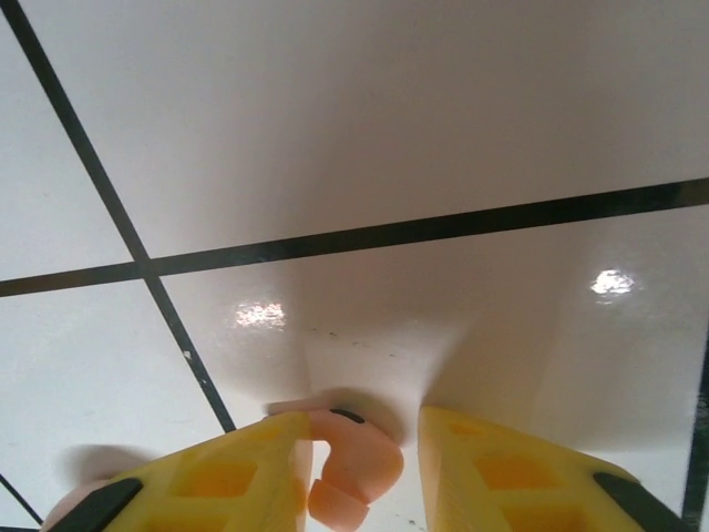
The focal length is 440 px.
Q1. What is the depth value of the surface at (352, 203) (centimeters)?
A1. It's about 7 cm away.

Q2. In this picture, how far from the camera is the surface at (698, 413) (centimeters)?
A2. Close to 8 cm.

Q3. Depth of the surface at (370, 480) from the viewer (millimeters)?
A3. The depth is 85 mm.

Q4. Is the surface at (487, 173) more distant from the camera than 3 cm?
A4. Yes.

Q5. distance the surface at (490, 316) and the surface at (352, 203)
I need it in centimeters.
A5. Estimated: 3 cm.

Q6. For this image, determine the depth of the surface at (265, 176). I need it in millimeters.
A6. It's roughly 72 mm from the lens.

